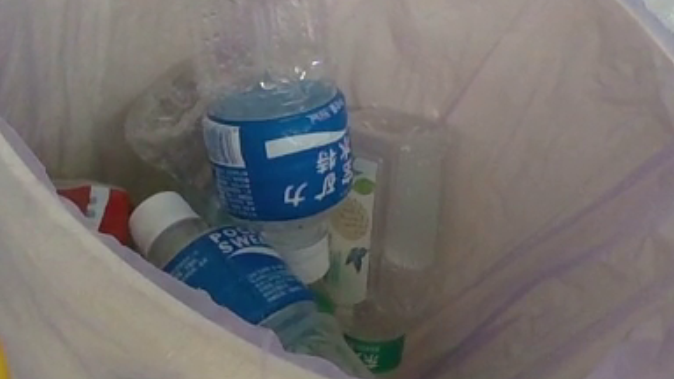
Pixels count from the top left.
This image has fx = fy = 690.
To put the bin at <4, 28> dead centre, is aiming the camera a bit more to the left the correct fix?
Yes
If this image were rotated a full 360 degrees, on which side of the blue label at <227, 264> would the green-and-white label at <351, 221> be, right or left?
Right
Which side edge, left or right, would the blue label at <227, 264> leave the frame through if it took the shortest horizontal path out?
Left
